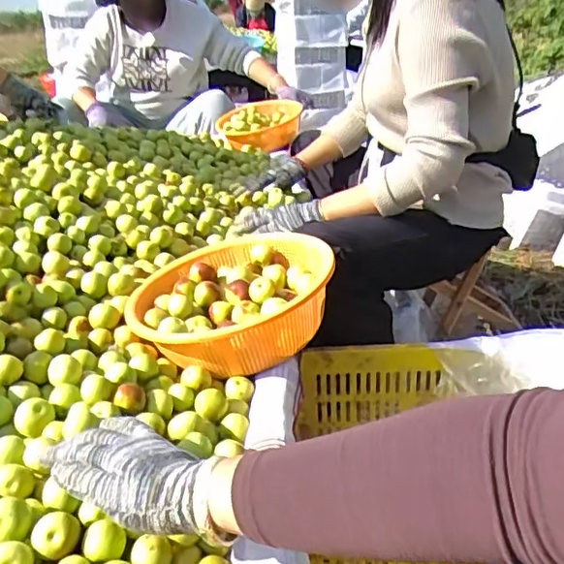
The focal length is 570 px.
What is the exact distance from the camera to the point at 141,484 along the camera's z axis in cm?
41.0

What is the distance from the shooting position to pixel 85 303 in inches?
29.83

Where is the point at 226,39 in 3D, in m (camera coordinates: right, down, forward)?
(-0.212, -0.922, 2.169)

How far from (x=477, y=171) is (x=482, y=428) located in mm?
775

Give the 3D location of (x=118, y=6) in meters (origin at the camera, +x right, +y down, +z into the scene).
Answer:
(-0.582, -0.982, 2.036)

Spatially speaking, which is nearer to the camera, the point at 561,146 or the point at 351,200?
the point at 351,200

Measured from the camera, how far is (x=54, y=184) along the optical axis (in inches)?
38.13

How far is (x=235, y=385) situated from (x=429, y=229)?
19.79 inches

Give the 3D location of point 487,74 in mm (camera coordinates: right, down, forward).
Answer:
(330, -333, 916)

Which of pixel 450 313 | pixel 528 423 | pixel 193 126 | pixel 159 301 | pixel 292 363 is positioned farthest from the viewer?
pixel 193 126

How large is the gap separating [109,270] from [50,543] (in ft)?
1.41

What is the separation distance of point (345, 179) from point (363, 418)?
2.154 ft

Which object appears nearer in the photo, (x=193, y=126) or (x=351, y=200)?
(x=351, y=200)

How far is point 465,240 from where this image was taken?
1023 millimetres

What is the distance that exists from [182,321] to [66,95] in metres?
1.73

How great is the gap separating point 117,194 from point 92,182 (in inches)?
1.95

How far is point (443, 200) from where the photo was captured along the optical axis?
1021 mm

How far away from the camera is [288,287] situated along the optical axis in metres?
0.78

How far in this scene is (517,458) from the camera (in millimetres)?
293

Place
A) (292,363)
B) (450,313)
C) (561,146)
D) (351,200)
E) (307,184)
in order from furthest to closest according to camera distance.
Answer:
(561,146) > (307,184) > (450,313) > (351,200) > (292,363)

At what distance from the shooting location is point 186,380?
2.114 ft

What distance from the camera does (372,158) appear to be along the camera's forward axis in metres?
1.14

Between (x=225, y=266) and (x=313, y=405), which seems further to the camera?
(x=313, y=405)
